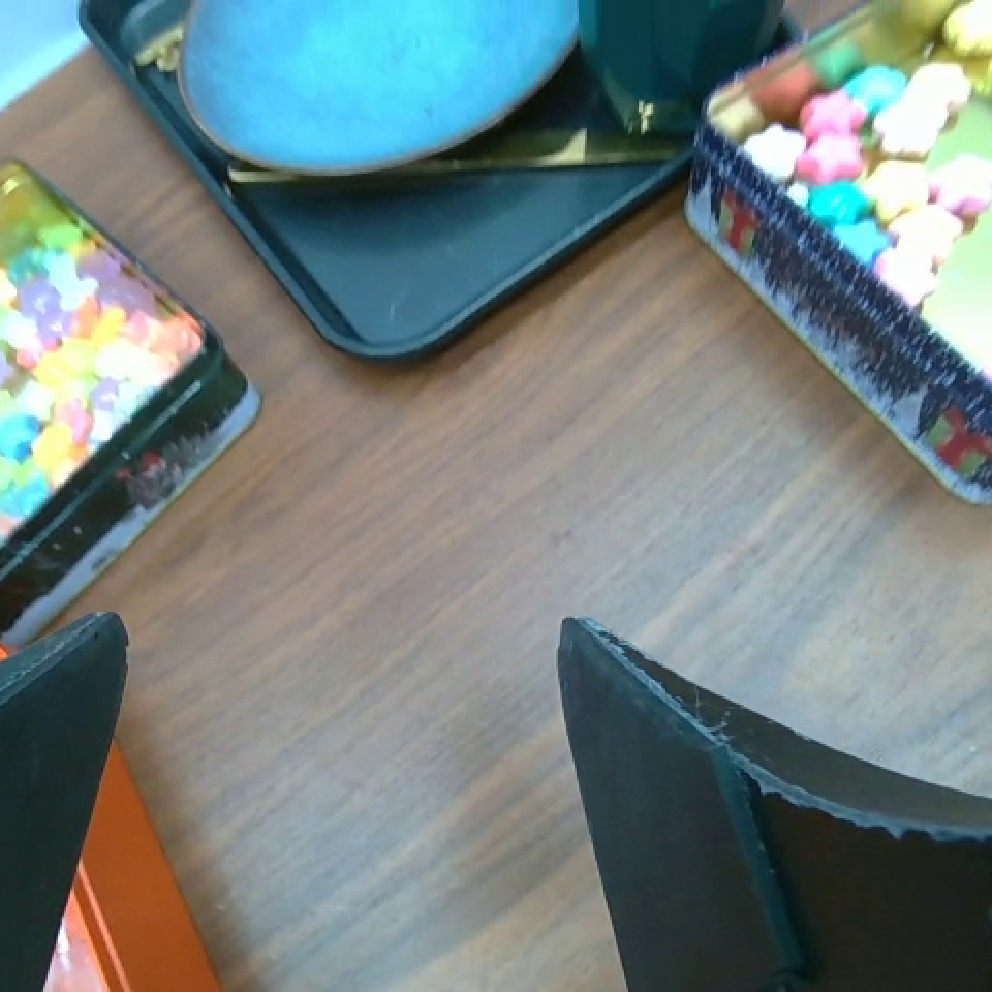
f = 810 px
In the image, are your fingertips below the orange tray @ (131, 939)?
No
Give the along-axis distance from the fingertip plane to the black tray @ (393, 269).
24.1 centimeters
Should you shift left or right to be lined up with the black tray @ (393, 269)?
Right
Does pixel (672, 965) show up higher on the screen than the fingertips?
No
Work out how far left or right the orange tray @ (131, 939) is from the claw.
Left by 7.1 centimeters
